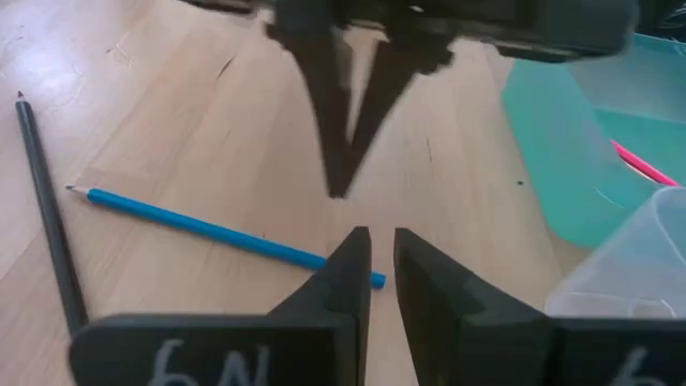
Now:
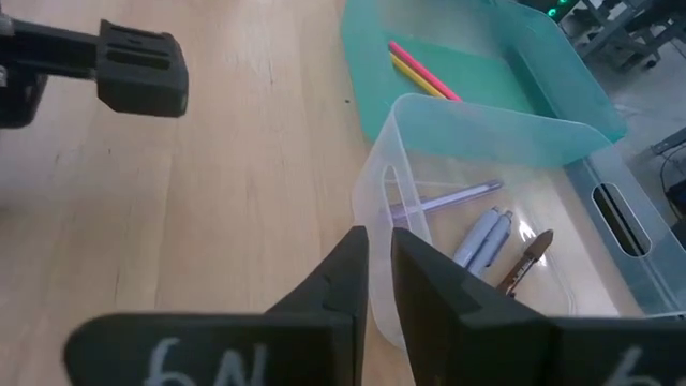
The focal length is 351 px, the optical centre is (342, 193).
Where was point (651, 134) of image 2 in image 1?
out of view
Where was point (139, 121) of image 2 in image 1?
[294, 203]
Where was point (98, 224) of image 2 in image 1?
hidden
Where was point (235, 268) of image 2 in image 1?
out of view
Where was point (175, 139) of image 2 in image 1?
[329, 225]
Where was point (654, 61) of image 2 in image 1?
out of view
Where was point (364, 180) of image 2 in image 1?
[574, 298]
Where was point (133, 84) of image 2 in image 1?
moved
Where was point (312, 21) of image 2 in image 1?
[469, 92]
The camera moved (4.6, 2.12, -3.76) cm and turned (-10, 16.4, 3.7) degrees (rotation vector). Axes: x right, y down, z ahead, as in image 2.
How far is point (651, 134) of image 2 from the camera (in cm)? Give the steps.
Same point in image 1: out of view, so can't triangulate
Depth ≈ 220.0 cm
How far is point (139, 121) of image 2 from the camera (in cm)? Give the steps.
Same point in image 1: (294, 203)
Lens distortion: small
Corrected for the turn = (294, 203) rotated by (10, -16.4, -3.7) degrees = (182, 146)
Shift in x = 182 - 139 = 43 px
Pixels from centre = 182 - 342 = -160 px
Depth = (focal length × move right - pixels from centre × move ahead) / shift = (351 × 4.6 - (-160) × (-3.76)) / 43 = (1614.6 - 601.6) / 43 = 1013 / 43 = 23.6 cm
